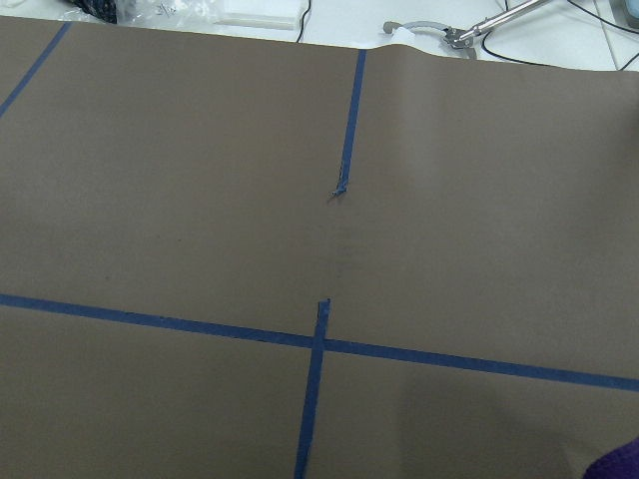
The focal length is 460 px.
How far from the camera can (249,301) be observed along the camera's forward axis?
406 millimetres

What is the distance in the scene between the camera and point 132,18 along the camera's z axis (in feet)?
2.567

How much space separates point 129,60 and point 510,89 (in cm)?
47.2

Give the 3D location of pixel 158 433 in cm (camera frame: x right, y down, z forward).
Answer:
(-12.1, 14.4, 34.8)

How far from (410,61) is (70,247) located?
44.4 cm

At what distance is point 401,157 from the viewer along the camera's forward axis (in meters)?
0.498

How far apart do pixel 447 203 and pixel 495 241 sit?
0.060m

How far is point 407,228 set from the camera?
0.449m

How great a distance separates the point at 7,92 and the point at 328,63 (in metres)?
0.388

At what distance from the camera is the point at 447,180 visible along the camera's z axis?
18.95 inches

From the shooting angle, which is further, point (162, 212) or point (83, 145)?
point (83, 145)

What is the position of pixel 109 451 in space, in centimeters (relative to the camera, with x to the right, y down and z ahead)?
(-15.5, 15.5, 34.2)

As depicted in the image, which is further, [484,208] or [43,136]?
[43,136]

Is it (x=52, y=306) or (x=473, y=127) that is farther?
(x=473, y=127)

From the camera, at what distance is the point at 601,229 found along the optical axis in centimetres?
44.9

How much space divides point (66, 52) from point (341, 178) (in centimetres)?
40.5

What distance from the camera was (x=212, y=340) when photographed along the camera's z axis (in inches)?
15.23

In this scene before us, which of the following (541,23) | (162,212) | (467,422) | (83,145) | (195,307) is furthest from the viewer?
(541,23)

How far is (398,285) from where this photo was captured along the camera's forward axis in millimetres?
415

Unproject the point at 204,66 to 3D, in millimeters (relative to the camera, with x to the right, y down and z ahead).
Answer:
(-144, -219, 578)

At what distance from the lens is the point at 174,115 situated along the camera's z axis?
530mm

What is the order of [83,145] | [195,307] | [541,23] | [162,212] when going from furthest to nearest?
[541,23]
[83,145]
[162,212]
[195,307]

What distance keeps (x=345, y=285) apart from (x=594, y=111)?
1.222 feet
